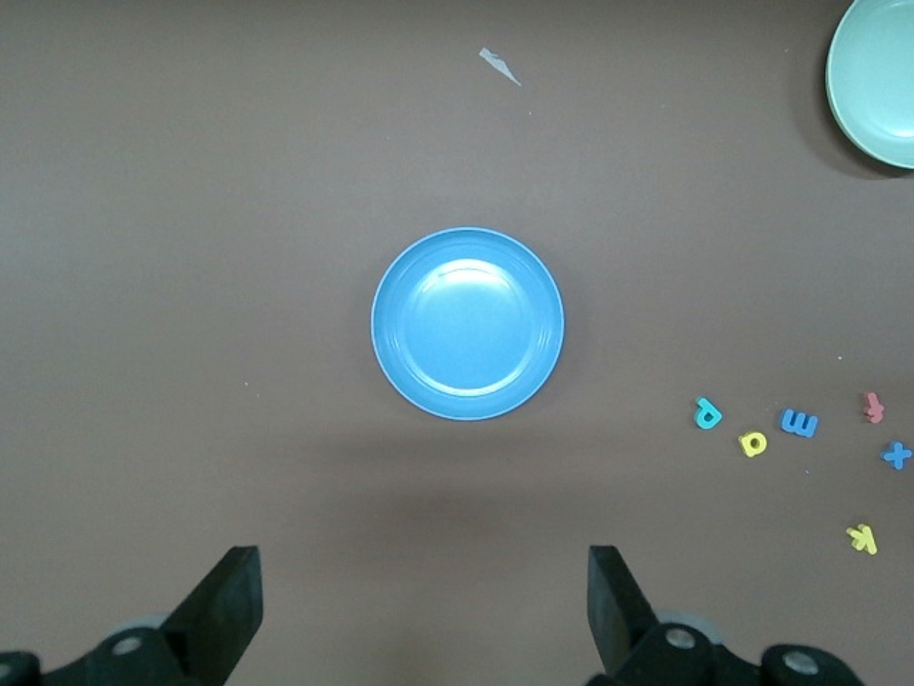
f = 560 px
(1) Whether the blue plate at pixel (x=467, y=317) is to the gripper's right. Yes or no?
Solution: yes
(2) Is the gripper going to be short of the blue plate at pixel (x=467, y=317) even after moving 80 centimetres in the direction it points? Yes or no?
Solution: no
